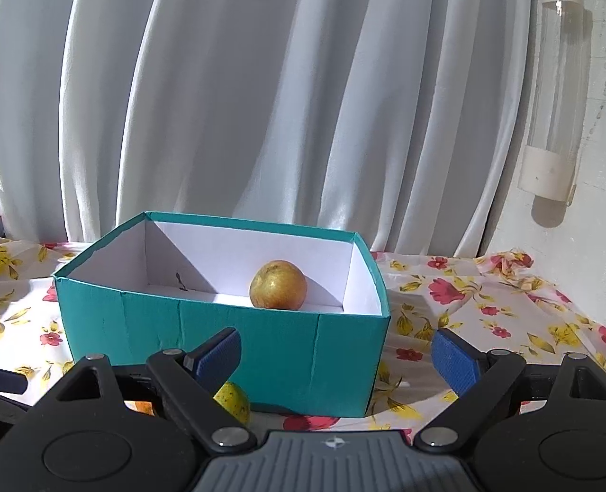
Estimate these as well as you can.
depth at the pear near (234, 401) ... 23.2 centimeters
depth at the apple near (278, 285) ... 40.3 centimeters
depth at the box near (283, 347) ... 25.9 centimeters
